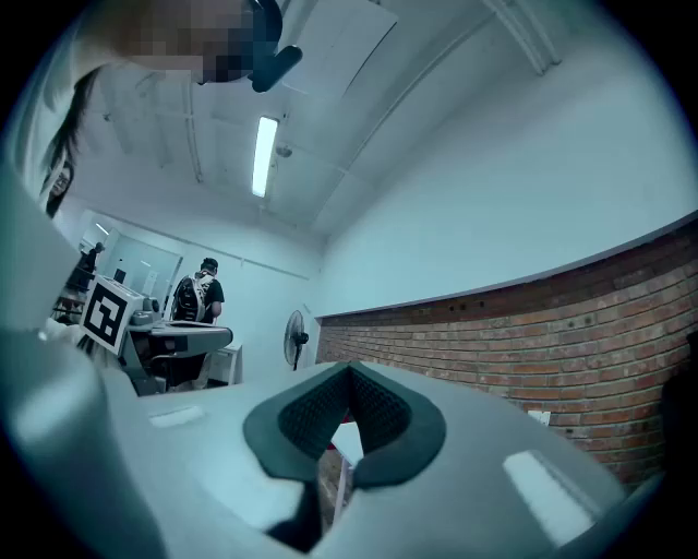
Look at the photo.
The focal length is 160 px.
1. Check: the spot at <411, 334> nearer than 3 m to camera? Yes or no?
Yes
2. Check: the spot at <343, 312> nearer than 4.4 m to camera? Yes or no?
Yes
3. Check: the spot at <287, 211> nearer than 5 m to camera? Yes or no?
Yes
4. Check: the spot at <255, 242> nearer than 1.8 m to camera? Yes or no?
No
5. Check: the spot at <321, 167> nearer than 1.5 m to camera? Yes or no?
No
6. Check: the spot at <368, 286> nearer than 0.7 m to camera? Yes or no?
No
